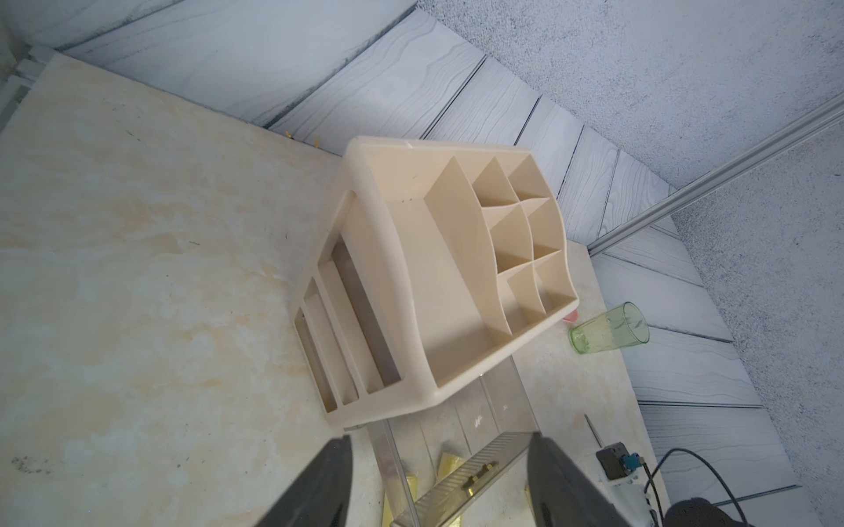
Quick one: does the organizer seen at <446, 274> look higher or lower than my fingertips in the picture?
higher
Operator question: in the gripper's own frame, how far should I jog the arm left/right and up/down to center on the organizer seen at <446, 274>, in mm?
right by 13 mm, then down by 21 mm
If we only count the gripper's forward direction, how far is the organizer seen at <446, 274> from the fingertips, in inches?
approx. 6.3 in
